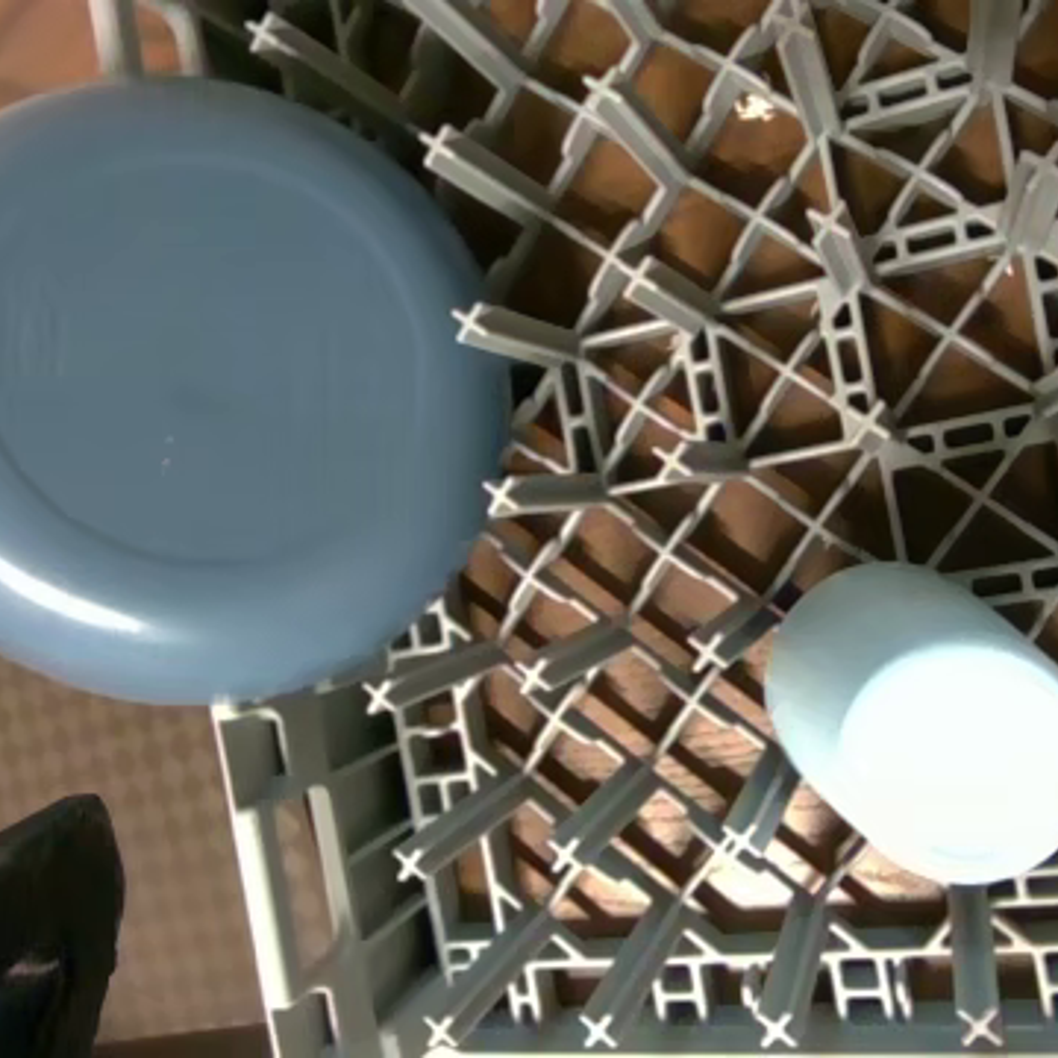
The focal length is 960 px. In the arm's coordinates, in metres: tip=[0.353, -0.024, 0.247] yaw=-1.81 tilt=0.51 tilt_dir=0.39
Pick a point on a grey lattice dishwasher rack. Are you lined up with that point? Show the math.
Grey lattice dishwasher rack: at (418, 777)
Spot straight below the gripper: (818, 644)
Error right in the image: about -0.165 m
Error up in the image: about -0.073 m
Image right, in the arm's axes = (cos(yaw), sin(yaw)) = (cos(-1.81), sin(-1.81)) = (-0.237, -0.972)
Image up, in the arm's axes = (-sin(yaw), cos(yaw)) = (0.972, -0.237)
Move = error right * image right + error up * image up = -0.165 * (-0.237, -0.972) + (-0.073) * (0.972, -0.237) = (-0.032, 0.178) m
Target = tip + move = (0.353, -0.024) + (-0.032, 0.178) = (0.321, 0.154) m
Distance to move = sqrt((-0.032)^2 + 0.178^2) = 0.181 m
Lined up (within 0.02 m)? 0.181 >= 0.02, so no
